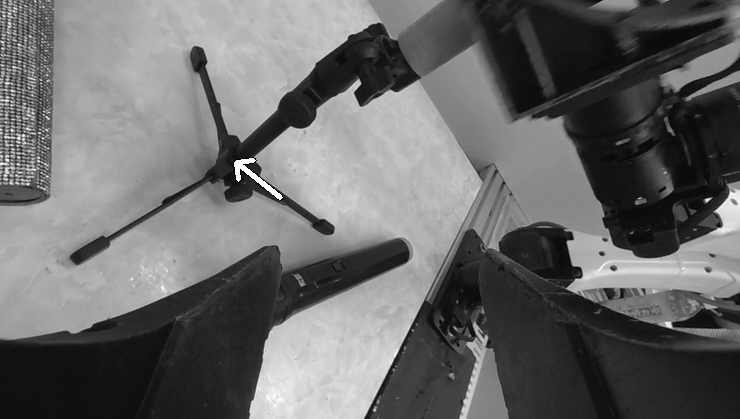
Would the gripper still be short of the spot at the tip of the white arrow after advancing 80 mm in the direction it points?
yes

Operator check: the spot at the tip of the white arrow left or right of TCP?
Left.

